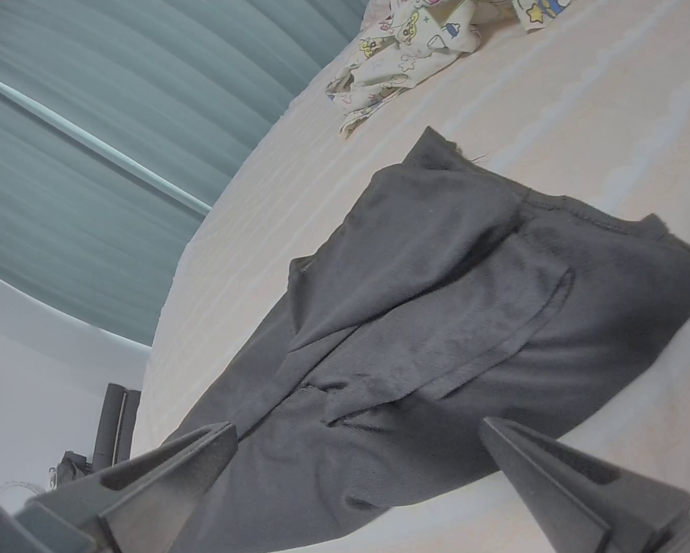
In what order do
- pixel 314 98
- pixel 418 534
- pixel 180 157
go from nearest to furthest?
pixel 418 534, pixel 314 98, pixel 180 157

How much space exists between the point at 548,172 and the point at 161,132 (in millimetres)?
1739

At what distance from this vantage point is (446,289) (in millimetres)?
133

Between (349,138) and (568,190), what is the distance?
0.315m

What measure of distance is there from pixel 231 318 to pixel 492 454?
38.4 cm

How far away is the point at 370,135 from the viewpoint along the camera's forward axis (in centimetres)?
32.3

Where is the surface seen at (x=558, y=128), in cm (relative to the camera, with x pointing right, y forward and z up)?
(14.5, 13.9, 10.4)

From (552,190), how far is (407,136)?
0.569 ft

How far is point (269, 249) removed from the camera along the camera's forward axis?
15.30 inches

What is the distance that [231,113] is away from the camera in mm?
1272

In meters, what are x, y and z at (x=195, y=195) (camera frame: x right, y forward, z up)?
(-0.927, 1.501, 0.507)

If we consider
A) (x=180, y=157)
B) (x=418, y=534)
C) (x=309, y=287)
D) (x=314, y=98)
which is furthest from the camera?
(x=180, y=157)

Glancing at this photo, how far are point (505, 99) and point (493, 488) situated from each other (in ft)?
0.899

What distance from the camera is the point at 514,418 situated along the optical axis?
8.9 centimetres

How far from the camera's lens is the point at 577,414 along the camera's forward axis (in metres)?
0.074

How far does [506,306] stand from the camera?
0.110 metres

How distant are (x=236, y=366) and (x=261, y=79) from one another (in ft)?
4.980

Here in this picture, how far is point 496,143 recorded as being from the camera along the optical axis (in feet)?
0.570

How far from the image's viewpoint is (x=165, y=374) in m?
0.583

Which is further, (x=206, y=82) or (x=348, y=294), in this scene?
(x=206, y=82)

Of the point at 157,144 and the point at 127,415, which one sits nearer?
the point at 157,144

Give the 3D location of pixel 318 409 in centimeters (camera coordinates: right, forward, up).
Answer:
(-1.8, 16.4, -8.8)

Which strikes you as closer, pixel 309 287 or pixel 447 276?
pixel 447 276
